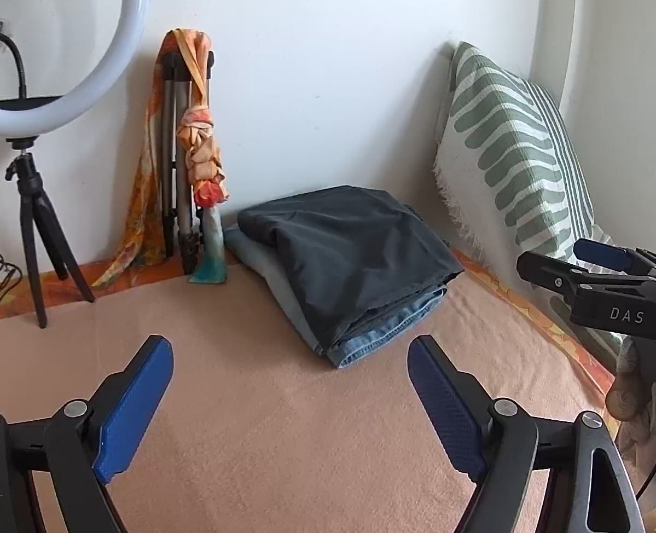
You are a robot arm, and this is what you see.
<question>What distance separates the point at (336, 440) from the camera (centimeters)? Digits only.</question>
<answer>28.7</answer>
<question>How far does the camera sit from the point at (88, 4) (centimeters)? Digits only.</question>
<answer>22.2</answer>
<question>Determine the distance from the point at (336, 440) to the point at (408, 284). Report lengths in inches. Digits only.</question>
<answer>7.7</answer>
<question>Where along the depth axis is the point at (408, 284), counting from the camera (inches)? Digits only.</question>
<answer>15.3</answer>
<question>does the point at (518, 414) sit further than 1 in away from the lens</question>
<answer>yes</answer>
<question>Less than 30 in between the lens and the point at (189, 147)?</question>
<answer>yes</answer>
